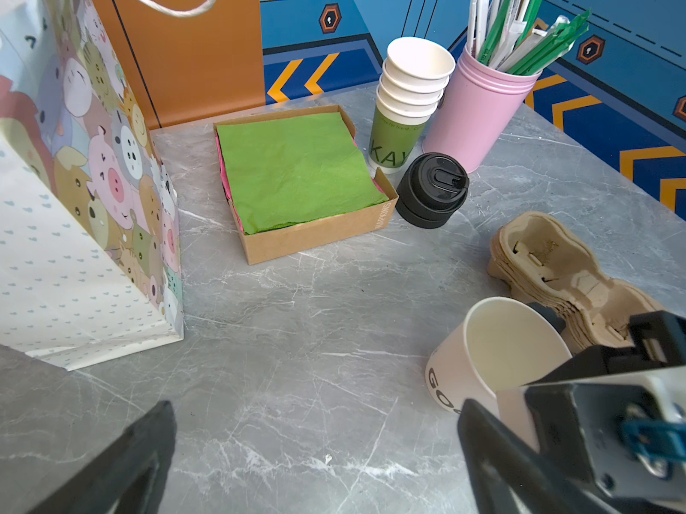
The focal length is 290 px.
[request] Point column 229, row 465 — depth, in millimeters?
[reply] 257 mm.
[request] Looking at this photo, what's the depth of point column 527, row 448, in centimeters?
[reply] 7.9 cm.
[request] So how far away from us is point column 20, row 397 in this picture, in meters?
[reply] 0.250 m.
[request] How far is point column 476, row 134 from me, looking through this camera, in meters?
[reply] 0.462 m.
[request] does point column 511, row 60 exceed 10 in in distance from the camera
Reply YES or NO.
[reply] YES.
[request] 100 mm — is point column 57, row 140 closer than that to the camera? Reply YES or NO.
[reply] NO.
